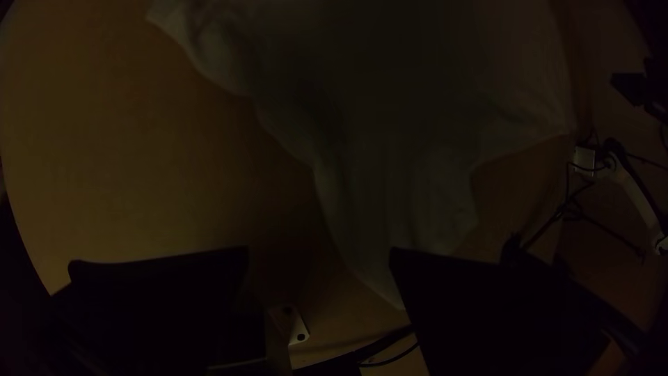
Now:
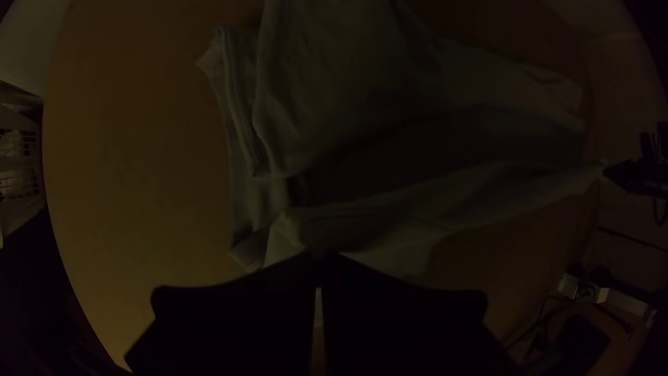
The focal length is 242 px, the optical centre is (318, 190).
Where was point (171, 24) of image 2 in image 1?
out of view
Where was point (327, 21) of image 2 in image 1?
out of view
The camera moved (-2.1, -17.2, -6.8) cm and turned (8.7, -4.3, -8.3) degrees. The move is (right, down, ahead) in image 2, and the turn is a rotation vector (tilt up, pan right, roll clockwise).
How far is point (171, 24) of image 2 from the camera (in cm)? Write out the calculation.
In image 1: out of view, so can't triangulate
Depth by eye ≈ 17.5 cm
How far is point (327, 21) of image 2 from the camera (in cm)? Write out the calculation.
In image 1: out of view, so can't triangulate
Depth by eye ≈ 13.7 cm
